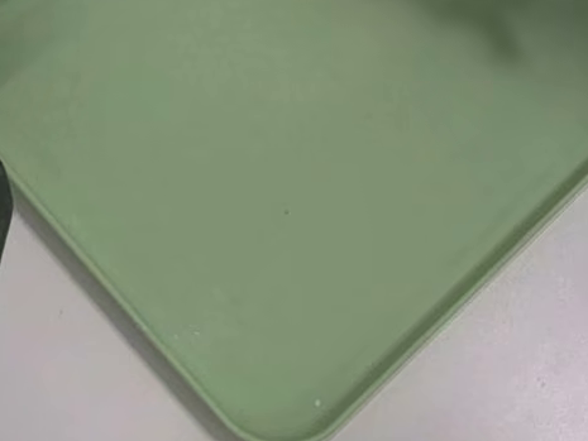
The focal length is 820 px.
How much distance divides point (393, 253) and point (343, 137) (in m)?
0.06

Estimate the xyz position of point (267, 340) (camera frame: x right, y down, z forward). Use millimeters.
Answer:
(-12, 54, 366)

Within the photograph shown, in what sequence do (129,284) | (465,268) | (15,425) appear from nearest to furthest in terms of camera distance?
(15,425), (129,284), (465,268)

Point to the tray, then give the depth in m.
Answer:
[262,135], 0.398 m

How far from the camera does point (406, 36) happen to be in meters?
0.43

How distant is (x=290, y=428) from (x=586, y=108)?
22.4 cm

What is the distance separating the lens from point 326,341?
0.37 metres

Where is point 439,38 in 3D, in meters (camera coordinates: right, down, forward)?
(0.075, -0.095, 0.430)

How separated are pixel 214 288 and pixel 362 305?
68 millimetres

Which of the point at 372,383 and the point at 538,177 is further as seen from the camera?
the point at 538,177

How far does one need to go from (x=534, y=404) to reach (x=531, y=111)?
14.7 cm

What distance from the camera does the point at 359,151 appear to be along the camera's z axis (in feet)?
1.32

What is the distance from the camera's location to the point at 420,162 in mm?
405

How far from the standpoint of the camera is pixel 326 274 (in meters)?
0.38

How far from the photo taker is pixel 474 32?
434 millimetres

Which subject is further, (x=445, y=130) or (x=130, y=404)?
(x=445, y=130)

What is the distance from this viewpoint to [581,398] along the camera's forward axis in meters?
0.38

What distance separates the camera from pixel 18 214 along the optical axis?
1.225ft
